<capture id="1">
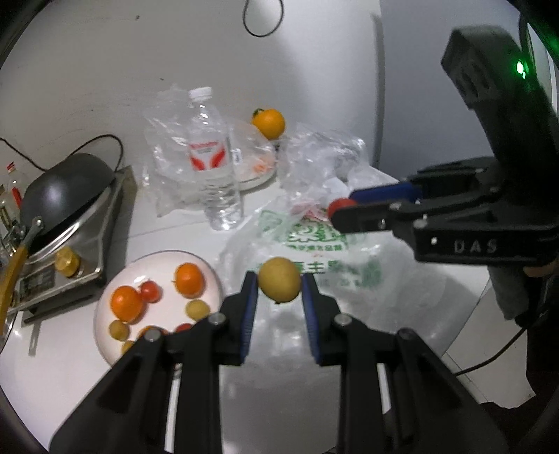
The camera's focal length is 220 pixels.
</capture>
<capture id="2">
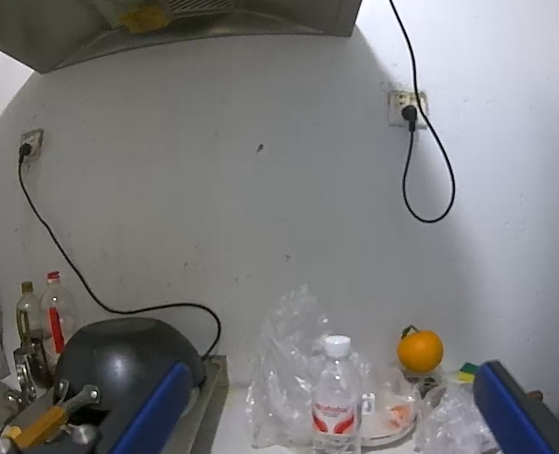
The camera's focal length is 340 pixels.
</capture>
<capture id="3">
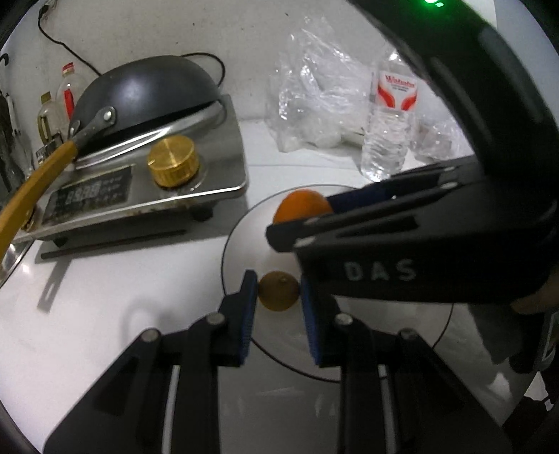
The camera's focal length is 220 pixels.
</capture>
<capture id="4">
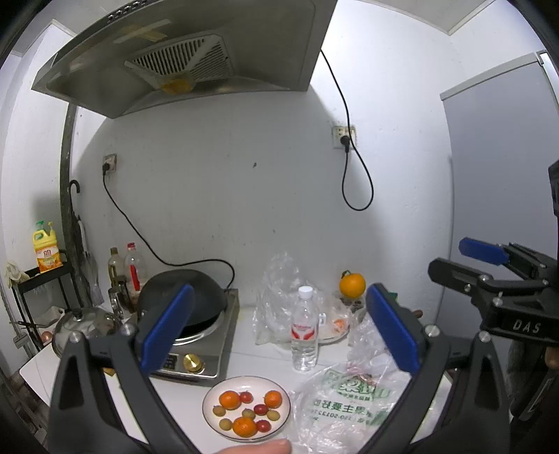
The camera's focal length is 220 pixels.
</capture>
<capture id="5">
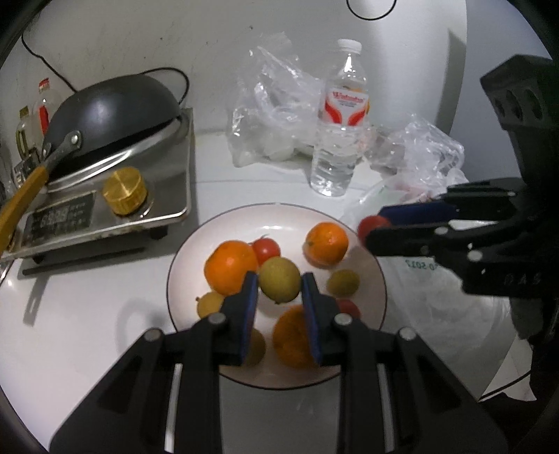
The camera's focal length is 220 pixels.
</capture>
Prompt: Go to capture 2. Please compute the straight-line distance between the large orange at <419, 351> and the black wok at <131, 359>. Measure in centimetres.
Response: 53.5

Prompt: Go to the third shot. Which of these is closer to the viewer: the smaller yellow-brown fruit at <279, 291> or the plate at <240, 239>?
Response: smaller yellow-brown fruit

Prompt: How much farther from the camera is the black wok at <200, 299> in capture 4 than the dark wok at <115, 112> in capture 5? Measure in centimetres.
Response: 35.3

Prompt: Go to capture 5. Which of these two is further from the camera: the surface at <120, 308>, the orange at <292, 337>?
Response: surface at <120, 308>

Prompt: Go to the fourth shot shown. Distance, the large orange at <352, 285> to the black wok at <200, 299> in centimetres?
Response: 49.5

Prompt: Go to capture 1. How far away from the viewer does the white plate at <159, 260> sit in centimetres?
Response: 26.0

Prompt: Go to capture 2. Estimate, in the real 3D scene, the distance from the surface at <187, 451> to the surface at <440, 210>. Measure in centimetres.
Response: 69.2

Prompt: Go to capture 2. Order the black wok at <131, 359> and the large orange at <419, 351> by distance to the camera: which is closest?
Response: black wok

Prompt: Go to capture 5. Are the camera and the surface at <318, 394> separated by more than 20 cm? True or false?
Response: false

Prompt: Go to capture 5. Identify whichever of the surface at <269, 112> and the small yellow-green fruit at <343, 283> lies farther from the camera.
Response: surface at <269, 112>

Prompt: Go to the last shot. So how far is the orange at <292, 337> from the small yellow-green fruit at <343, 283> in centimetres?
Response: 7.3

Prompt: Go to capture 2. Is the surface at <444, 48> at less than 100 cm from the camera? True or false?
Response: true

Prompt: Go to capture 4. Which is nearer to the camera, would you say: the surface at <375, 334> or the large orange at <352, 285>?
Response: surface at <375, 334>

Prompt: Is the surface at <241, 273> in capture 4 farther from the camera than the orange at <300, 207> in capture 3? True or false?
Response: true

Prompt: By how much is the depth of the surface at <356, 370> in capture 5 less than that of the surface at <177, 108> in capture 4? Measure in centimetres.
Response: 65.1

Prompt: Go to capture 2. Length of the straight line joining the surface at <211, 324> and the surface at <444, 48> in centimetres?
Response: 89.1

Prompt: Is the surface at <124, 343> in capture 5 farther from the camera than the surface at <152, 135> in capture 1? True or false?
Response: false

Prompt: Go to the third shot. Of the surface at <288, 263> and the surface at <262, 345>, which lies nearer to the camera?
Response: surface at <262, 345>

